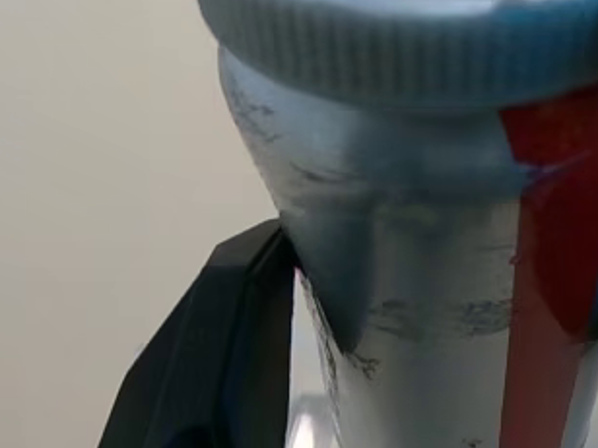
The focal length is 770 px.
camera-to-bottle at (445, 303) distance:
0.098 m
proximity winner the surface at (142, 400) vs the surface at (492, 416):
the surface at (142, 400)
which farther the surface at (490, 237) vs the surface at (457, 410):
the surface at (457, 410)
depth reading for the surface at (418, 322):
0.103 m
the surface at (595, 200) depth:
0.084 m
